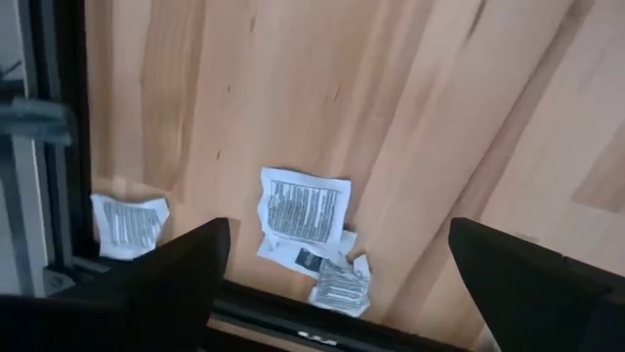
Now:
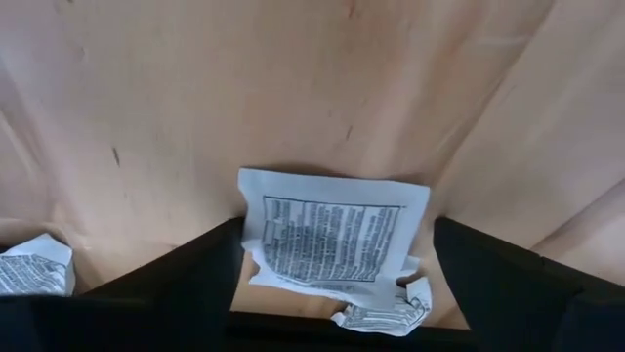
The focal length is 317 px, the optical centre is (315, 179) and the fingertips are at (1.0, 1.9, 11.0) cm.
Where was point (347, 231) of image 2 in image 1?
[311, 204]
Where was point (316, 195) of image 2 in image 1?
[296, 181]
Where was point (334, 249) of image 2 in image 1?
[304, 215]
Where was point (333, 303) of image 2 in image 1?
[310, 282]
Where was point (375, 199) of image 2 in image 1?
[325, 186]
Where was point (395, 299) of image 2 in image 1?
[344, 268]
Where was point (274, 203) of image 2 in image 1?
[276, 185]
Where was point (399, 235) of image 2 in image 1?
[338, 209]
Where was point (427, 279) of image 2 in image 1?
[366, 258]
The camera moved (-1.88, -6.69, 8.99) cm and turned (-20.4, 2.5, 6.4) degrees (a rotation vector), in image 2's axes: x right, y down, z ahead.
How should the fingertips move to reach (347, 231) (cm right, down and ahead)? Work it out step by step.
In image 1: (311, 204)
Lens distortion: small
Without the rotation = (311, 204) rotated by (20.4, -2.5, -6.4) degrees = (293, 90)
Disparity in y = 90 − 231 = -141 px
Pixels from centre = 90 − 179 = -89 px
Depth = (focal length × move down − pixels from centre × move ahead) / disparity = (317 × (-6.69) − (-89) × 8.99) / (-141) = (-2120.73 − (-800.11)) / (-141) = -1320.62 / (-141) = 9.4 cm
Right of the camera = (x − centre x) × depth / focal length = (347 − 315) × 9.4 / 317 = 0.9 cm
Down from the camera = (y − centre y) × depth / focal length = (231 − 179) × 9.4 / 317 = 1.5 cm
From the fingertips = (right, down, depth) − fingertips = (0.9, 1.5, 9.4) − (1.0, 1.9, 11.0) = (-0.1, -0.4, -1.6) cm
Would closing now pinch that exact spot? yes
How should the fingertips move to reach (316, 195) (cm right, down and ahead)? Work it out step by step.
In image 1: (296, 181)
Lens distortion: small
Without the rotation = (296, 181) rotated by (20.4, -2.5, -6.4) degrees = (274, 67)
Disparity in y = 67 − 195 = -128 px
Pixels from centre = 67 − 179 = -112 px
Depth = (focal length × move down − pixels from centre × move ahead) / disparity = (317 × (-6.69) − (-112) × 8.99) / (-128) = (-2120.73 − (-1006.88)) / (-128) = -1113.85 / (-128) = 8.7 cm
Right of the camera = (x − centre x) × depth / focal length = (316 − 315) × 8.7 / 317 = 0.0 cm
Down from the camera = (y − centre y) × depth / focal length = (195 − 179) × 8.7 / 317 = 0.4 cm
From the fingertips = (right, down, depth) − fingertips = (0.0, 0.4, 8.7) − (1.0, 1.9, 11.0) = (-1.0, -1.5, -2.3) cm
Would closing now pinch that exact spot? no
